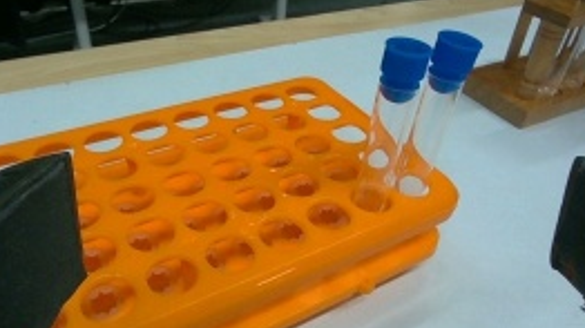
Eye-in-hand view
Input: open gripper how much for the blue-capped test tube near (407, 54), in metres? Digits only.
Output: 0.015
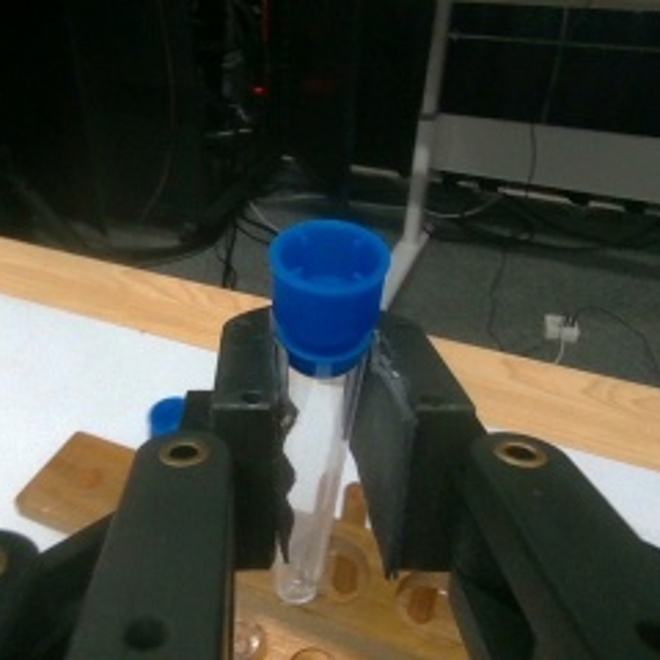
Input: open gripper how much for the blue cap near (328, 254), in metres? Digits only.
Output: 0.013
